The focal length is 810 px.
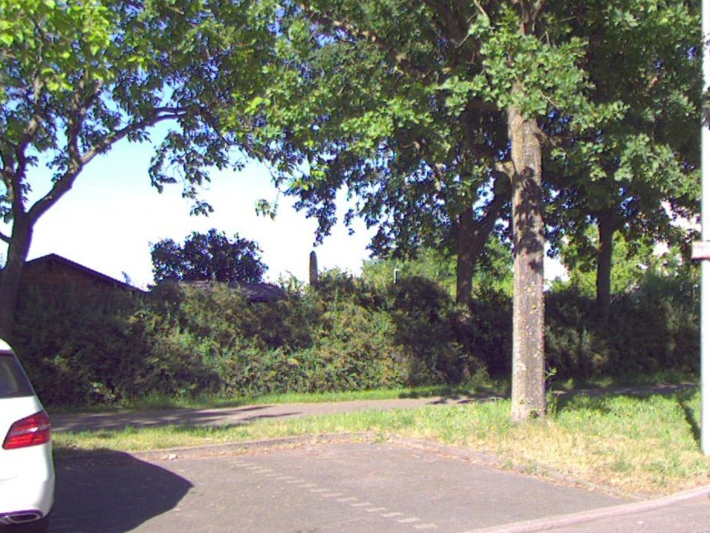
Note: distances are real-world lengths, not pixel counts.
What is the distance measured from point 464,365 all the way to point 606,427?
10328 millimetres

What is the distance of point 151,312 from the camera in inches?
614

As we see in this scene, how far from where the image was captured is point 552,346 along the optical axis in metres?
22.1

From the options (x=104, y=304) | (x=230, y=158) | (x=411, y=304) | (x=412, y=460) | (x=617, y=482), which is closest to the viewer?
(x=617, y=482)

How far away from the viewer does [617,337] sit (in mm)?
23935

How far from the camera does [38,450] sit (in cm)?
537

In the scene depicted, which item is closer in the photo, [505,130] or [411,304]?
[505,130]

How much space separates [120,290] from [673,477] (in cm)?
1106

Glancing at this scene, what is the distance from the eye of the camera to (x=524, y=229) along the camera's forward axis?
1077cm

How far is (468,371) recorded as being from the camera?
2054cm

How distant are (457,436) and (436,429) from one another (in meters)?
0.39

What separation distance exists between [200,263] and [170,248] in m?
1.22

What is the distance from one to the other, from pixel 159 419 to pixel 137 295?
4981 mm

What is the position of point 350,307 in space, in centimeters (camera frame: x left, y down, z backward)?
(14, 94, -1927)

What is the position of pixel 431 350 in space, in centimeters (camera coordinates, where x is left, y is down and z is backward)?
(-180, 192, -1947)

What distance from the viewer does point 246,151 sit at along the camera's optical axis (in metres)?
18.9

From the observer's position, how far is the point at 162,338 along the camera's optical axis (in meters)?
15.5

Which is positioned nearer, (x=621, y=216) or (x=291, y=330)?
(x=291, y=330)

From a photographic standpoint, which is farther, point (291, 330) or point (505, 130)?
point (291, 330)

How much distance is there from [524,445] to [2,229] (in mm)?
10999

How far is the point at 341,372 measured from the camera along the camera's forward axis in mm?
17848

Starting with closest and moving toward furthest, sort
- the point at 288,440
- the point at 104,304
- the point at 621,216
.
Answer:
the point at 288,440 < the point at 104,304 < the point at 621,216

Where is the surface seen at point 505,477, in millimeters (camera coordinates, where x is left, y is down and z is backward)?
(-1586, 2157, -8715)
